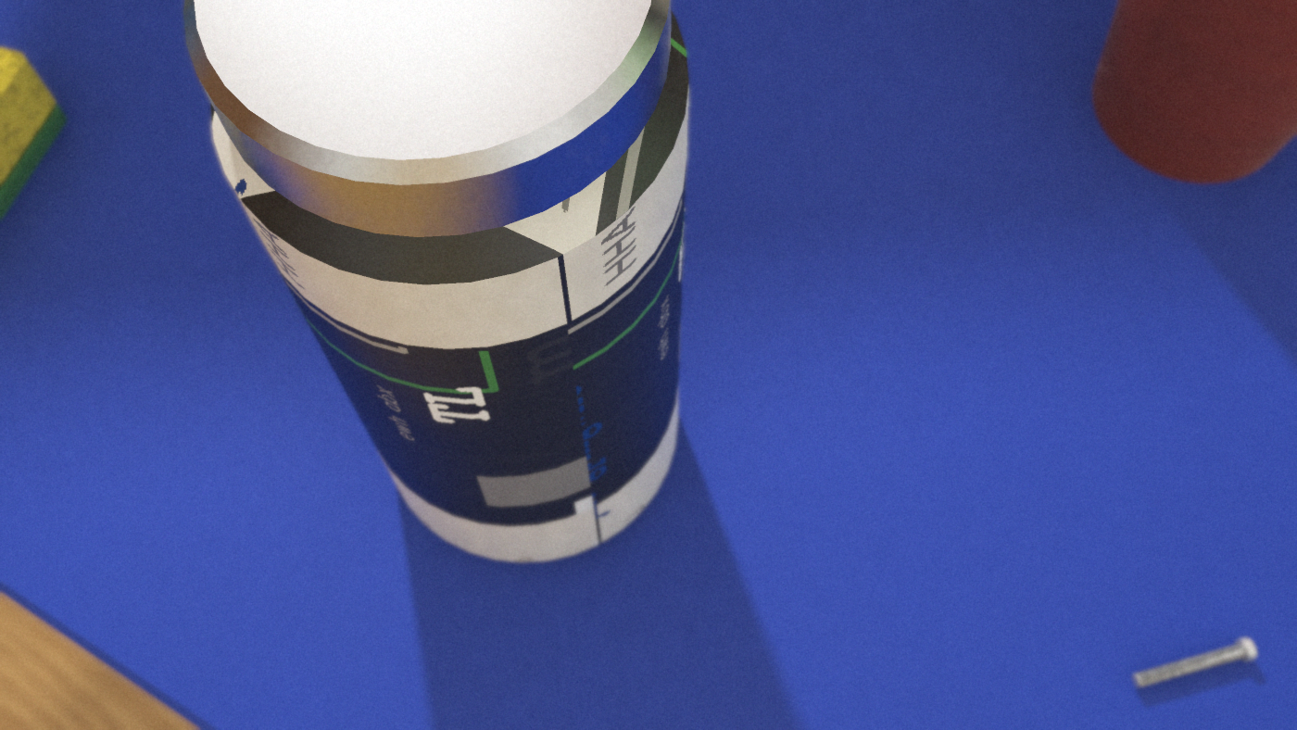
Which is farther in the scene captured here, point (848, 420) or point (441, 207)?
point (848, 420)

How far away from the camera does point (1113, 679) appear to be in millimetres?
252

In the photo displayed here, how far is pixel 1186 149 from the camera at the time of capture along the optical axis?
0.964 feet

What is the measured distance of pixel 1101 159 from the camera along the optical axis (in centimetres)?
30.9

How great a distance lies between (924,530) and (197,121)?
0.21 m

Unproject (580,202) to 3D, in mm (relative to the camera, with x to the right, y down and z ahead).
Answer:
(-9, -20, 154)

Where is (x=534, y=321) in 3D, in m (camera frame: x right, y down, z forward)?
(-0.016, -0.006, 0.166)

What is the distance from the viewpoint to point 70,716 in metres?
1.12

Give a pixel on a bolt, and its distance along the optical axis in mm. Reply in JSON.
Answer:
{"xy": [1198, 662], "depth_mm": 250}

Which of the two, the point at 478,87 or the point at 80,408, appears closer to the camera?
the point at 478,87

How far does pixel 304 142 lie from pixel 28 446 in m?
0.18

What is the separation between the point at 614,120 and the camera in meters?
0.14

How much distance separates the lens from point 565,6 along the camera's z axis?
146 mm

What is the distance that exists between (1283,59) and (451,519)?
0.646 feet

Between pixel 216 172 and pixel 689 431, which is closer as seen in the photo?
pixel 689 431

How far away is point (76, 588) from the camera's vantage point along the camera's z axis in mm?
262

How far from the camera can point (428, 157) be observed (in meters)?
0.14

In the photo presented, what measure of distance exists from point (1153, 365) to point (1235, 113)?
0.06 meters
